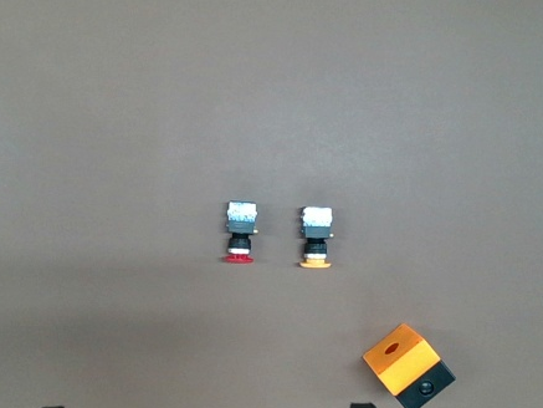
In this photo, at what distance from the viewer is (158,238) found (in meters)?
0.62

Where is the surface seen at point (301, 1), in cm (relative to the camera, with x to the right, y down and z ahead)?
(3.6, -25.4, 62.7)

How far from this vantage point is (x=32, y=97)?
60.5cm

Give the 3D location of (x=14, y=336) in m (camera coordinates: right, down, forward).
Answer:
(-0.344, 0.176, 0.608)

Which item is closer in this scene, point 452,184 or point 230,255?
point 230,255

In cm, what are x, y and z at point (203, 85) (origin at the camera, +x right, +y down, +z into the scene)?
(-8.8, -15.1, 62.0)

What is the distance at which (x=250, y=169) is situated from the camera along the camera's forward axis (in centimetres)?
62.8

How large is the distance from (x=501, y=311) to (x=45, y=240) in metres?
0.61

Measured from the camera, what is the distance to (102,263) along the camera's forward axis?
2.020 feet

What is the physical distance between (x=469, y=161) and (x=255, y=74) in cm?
30.0

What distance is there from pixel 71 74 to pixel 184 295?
31.9 cm

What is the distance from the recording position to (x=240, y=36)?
62.2 cm

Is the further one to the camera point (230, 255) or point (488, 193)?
point (488, 193)

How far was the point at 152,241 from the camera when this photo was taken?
24.42 inches

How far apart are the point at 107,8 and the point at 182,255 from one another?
1.073 feet

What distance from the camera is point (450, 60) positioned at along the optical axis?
642mm

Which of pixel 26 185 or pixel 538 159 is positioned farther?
pixel 538 159

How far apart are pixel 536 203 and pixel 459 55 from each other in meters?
0.22

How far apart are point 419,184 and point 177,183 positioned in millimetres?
316

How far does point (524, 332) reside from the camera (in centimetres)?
65.8

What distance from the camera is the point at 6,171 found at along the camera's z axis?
1.984ft
